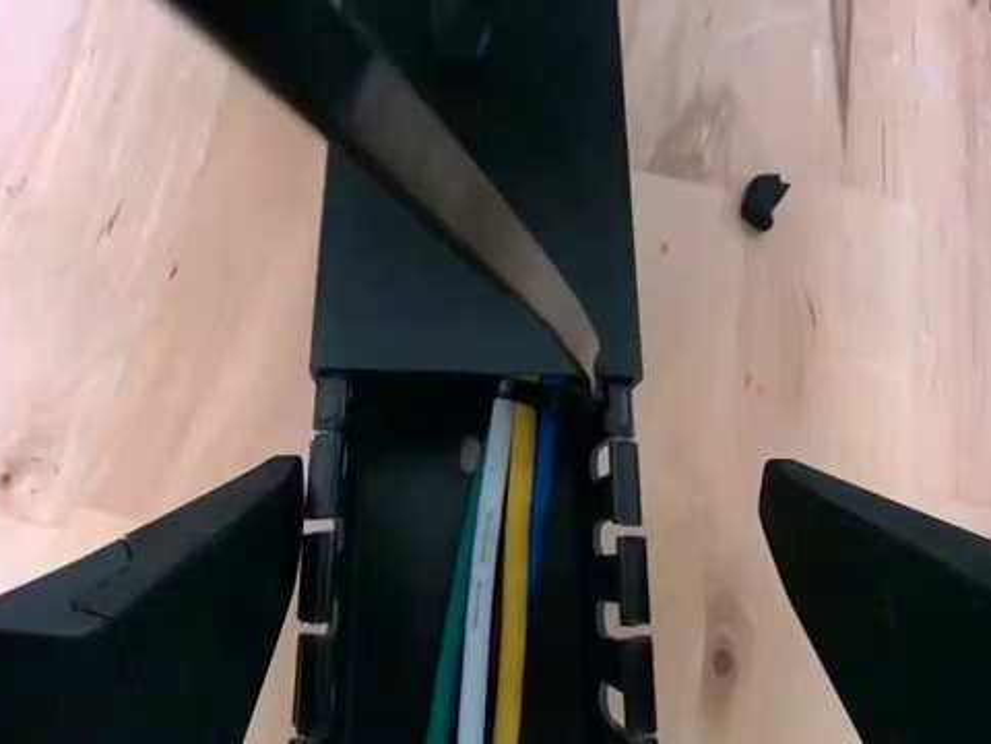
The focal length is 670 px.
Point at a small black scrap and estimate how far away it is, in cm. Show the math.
Location: (769, 189)
Edges: (751, 225), (774, 174)
Span in pixels = √((774 − 751)² + (225 − 174)²) = 56 px
Real span ≈ 1.4 cm
Distance = focal length × real span / span in pixels = 670 × 1.4 / 56 = 16.7 cm
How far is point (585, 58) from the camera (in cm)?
11.6
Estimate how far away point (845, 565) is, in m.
0.086
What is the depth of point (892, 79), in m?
0.182
